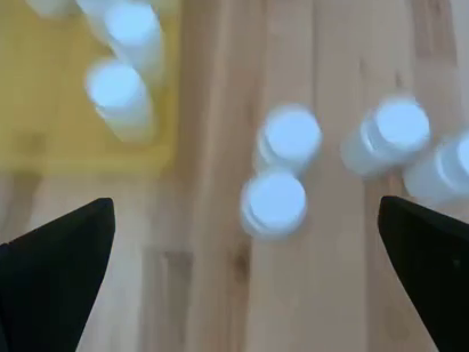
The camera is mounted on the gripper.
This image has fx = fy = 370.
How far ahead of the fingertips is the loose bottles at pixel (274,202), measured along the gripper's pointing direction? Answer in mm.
105 millimetres
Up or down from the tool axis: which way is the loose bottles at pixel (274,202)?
Down
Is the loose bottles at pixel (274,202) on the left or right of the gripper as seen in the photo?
Right
